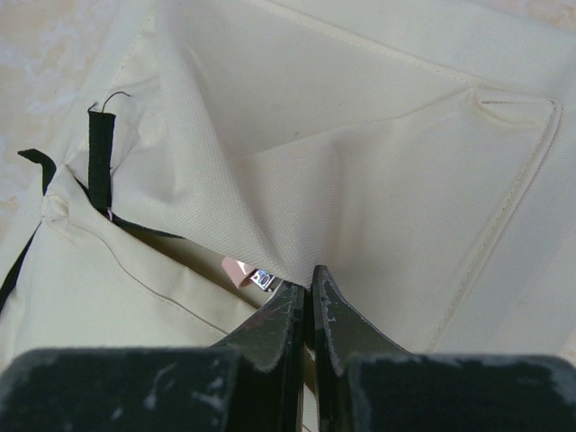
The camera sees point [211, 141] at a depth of 0.152 m.
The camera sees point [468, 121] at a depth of 0.200 m.
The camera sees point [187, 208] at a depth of 0.142 m.
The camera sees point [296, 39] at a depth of 0.223 m.
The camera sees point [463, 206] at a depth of 0.197 m.
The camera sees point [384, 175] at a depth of 0.204 m.
